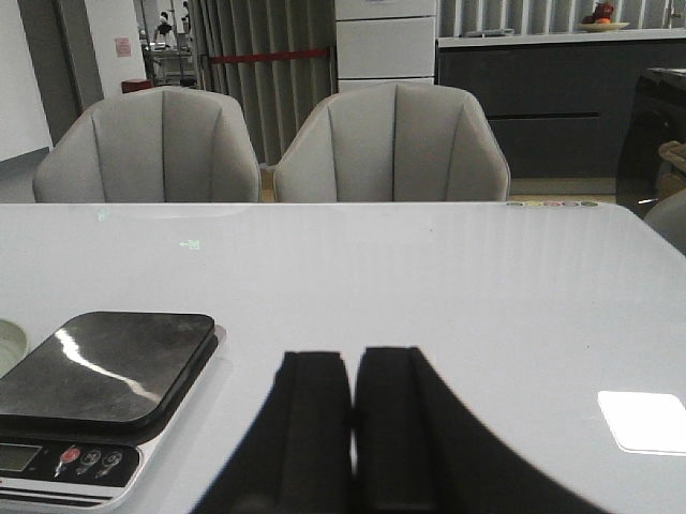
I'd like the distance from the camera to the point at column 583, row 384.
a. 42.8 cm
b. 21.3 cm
a.
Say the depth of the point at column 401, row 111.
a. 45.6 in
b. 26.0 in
a.
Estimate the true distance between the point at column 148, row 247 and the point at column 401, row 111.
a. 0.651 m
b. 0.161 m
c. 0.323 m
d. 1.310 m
a.
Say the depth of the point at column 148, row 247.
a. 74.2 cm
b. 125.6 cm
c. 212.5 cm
a.
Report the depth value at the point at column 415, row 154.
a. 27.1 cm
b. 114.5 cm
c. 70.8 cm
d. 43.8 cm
b.
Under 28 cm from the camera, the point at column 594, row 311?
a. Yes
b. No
b.
